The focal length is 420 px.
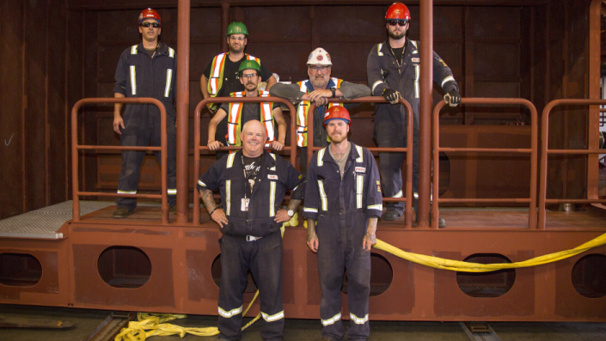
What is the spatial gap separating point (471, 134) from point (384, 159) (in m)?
2.72

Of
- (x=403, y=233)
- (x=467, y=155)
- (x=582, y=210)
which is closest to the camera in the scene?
(x=403, y=233)

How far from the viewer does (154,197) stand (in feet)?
13.5

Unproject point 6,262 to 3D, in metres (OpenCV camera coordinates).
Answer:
(-3.78, 1.17, 5.26)

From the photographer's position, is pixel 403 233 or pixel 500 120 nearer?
pixel 403 233

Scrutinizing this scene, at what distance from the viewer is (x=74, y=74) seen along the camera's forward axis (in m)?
7.04

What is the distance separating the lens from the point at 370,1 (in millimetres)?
7043

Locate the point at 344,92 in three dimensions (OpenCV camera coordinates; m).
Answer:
(0.40, -0.76, 4.07)

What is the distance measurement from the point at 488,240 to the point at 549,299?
31.7 inches

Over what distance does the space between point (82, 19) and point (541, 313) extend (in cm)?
819

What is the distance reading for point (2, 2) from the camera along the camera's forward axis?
5.16 m

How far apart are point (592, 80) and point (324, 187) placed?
4.16 meters

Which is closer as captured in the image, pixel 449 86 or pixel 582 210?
pixel 449 86

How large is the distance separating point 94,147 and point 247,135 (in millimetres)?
1778

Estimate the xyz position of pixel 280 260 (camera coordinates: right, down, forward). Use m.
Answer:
(-0.21, 0.84, 3.86)

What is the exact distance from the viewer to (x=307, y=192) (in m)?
3.77

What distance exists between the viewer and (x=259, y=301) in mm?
4248

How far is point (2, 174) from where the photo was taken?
5129mm

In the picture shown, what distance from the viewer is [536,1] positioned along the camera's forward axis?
6741mm

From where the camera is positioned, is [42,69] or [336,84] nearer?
[336,84]

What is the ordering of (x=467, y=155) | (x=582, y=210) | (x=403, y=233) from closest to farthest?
1. (x=403, y=233)
2. (x=582, y=210)
3. (x=467, y=155)

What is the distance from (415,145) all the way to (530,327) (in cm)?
234

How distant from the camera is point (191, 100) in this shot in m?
7.82
